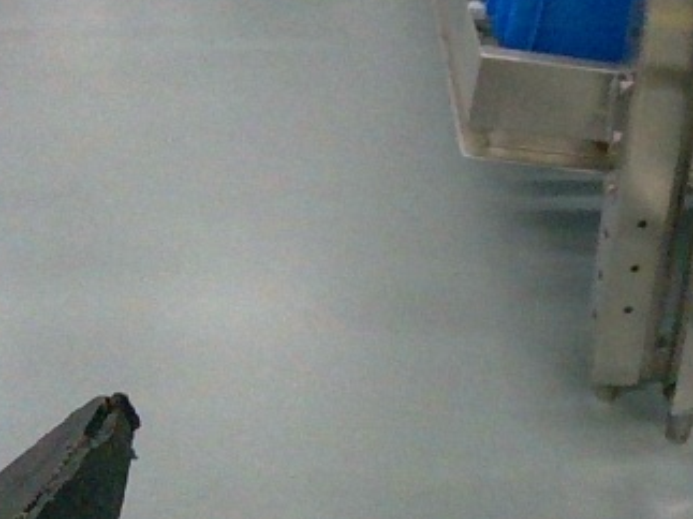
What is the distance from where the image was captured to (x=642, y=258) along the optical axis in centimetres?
80.2

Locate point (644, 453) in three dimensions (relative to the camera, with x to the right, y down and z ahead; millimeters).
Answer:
(296, 193, 850)

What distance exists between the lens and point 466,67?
829mm

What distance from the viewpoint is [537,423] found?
887 mm

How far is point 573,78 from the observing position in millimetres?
767

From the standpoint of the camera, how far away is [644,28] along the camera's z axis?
2.238 ft

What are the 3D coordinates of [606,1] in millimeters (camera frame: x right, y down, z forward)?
(238, -238, 770)

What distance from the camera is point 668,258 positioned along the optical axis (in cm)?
80.2

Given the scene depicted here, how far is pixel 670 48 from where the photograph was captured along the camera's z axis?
688 millimetres

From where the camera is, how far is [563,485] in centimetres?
82.0

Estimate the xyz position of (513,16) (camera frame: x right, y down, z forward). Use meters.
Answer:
(0.156, -0.229, 0.791)

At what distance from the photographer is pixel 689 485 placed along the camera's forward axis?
0.82 metres
